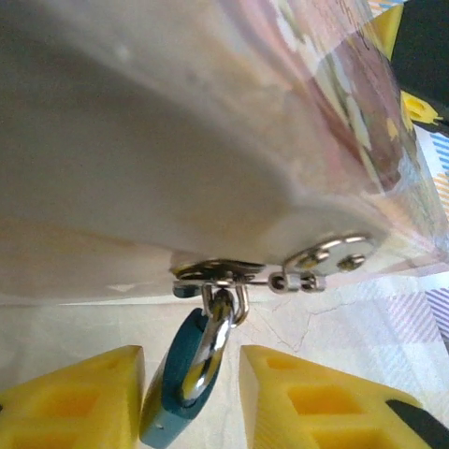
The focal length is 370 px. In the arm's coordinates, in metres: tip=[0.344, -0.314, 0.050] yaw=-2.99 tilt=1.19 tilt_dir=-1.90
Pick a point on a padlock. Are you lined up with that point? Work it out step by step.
Padlock: pixel (177, 398)
Where the gripper would land, going straight down: (192, 364)
Error right in the picture ≈ -0.008 m
Error up in the picture ≈ -0.009 m
Picture right, in the arm's axes = (cos(yaw), sin(yaw)) = (cos(-2.99), sin(-2.99)) = (-0.989, -0.151)
Picture up, in the arm's axes = (-sin(yaw), cos(yaw)) = (0.151, -0.989)
Move = error right * picture right + error up * picture up = -0.008 * (-0.989, -0.151) + (-0.009) * (0.151, -0.989) = (0.007, 0.010) m
Goal = tip + move = (0.344, -0.314) + (0.007, 0.010) = (0.351, -0.304) m
Distance to move = sqrt(0.007^2 + 0.010^2) = 0.012 m
Lined up (within 0.02 m)? 0.012 < 0.02, so yes
